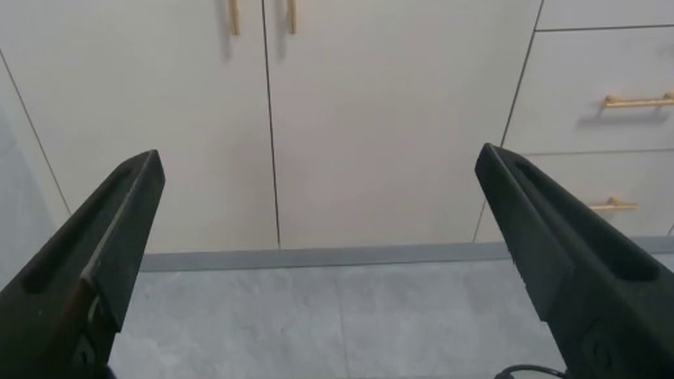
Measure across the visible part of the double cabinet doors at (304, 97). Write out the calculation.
Physical span: about 82.3 cm
Opposite edges: (21, 97), (513, 97)
Span in the image = 513 - 21 = 492 px
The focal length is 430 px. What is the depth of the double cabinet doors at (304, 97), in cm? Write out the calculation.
Distance = focal length * physical span / span in the image = 430 * 82.3 / 492 = 71.9 cm
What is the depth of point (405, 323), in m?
0.930
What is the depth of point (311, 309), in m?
0.963
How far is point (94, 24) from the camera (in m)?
0.627
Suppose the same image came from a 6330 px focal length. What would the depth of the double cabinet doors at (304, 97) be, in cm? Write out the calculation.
Distance = focal length * physical span / span in the image = 6330 * 82.3 / 492 = 1058.9 cm
